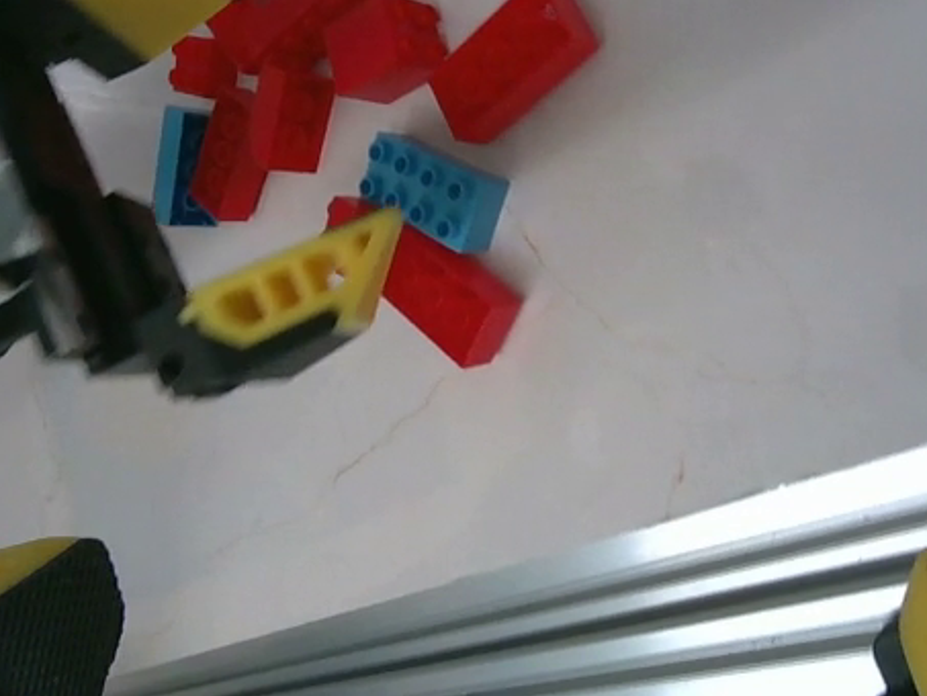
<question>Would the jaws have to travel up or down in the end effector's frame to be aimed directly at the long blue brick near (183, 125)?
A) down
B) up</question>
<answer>A) down</answer>
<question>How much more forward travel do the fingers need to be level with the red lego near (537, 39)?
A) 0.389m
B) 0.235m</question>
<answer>B) 0.235m</answer>
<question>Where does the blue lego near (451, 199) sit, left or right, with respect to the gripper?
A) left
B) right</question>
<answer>A) left</answer>
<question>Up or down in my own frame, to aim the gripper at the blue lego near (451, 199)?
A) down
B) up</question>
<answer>A) down</answer>
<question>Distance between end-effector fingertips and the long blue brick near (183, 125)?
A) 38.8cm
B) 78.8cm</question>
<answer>A) 38.8cm</answer>
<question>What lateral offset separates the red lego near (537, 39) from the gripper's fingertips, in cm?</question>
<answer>Right: 1.1cm</answer>
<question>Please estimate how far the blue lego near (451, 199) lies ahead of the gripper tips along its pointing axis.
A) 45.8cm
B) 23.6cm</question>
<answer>B) 23.6cm</answer>
